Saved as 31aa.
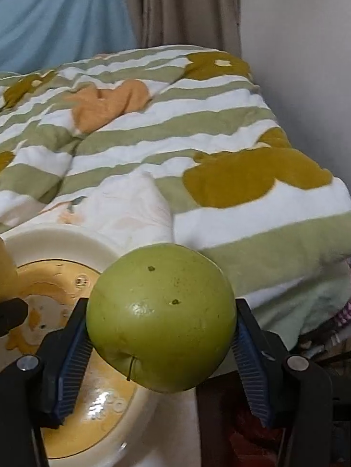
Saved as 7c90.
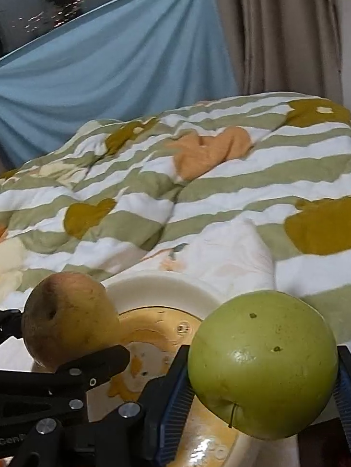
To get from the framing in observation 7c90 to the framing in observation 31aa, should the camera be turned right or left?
Right
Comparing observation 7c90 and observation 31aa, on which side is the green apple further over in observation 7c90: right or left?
Right
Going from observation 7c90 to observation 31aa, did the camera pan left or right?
Right
